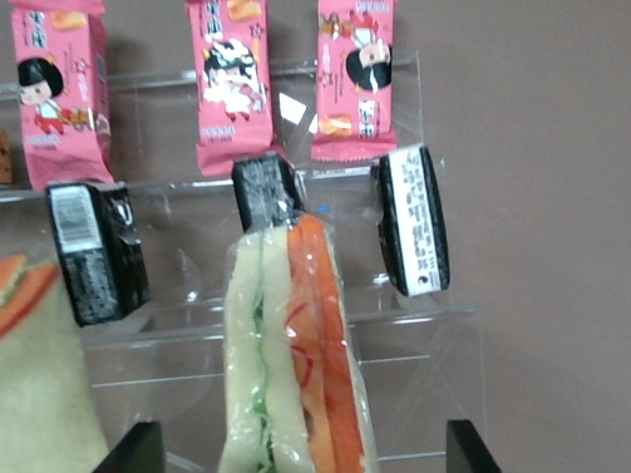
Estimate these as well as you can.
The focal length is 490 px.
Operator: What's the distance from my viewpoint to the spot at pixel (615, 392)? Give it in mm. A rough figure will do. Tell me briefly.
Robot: Depth: 387 millimeters.
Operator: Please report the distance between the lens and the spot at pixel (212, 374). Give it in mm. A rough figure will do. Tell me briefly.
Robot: It's roughly 396 millimeters from the lens.
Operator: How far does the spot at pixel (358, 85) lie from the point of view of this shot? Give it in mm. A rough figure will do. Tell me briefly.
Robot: Roughly 315 millimeters.
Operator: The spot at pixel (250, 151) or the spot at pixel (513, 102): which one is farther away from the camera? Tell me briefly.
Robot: Farther: the spot at pixel (513, 102)
